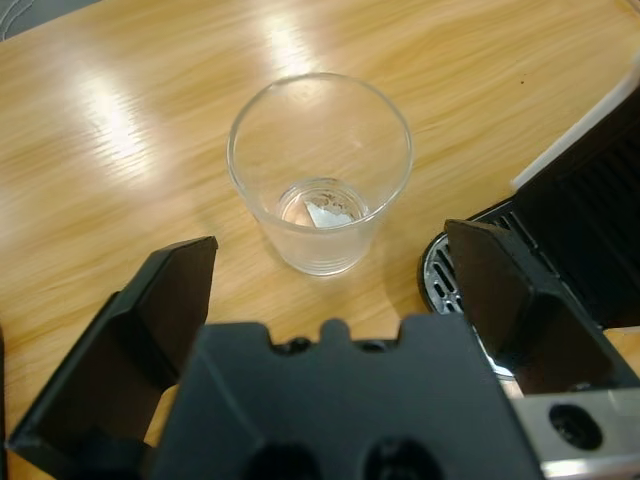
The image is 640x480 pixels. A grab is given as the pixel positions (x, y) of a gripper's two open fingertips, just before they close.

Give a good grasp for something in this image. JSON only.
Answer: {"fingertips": [[229, 187], [412, 182]]}

